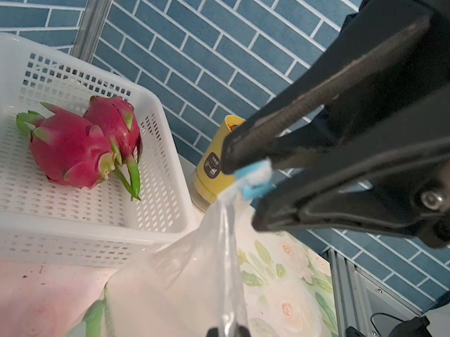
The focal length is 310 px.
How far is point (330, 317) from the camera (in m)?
0.55
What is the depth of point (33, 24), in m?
0.54
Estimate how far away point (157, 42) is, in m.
0.67
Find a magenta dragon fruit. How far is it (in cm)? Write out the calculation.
Pixel: (72, 149)
Opposite edges: (36, 161), (100, 127)
Span in the image = √((100 − 36)² + (161 − 127)²) = 72 px
Physical span ≈ 8.8 cm
Depth = focal length × physical span ÷ span in the image = 310 × 8.8 ÷ 72 = 37.9 cm
